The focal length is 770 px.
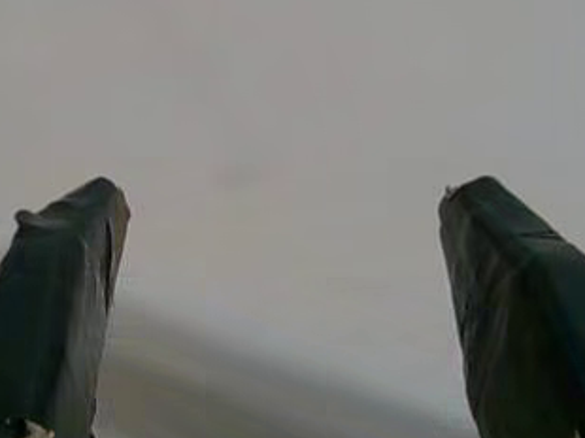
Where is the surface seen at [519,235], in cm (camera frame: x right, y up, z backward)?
(2.5, -0.1, -8.8)

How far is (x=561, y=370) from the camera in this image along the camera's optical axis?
0.246 feet

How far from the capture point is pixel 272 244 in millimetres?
473

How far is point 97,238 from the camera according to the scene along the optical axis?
0.091 metres

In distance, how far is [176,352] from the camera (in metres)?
0.453

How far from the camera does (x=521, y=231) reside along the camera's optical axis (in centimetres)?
8.9

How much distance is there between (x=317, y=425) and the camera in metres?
0.434

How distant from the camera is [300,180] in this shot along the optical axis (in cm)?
50.3

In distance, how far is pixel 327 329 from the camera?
0.439 m

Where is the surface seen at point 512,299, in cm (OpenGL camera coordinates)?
(2.3, -0.8, -8.5)

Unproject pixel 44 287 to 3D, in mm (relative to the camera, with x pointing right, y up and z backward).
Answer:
(-24, -7, -73)

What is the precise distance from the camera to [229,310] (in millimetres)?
449
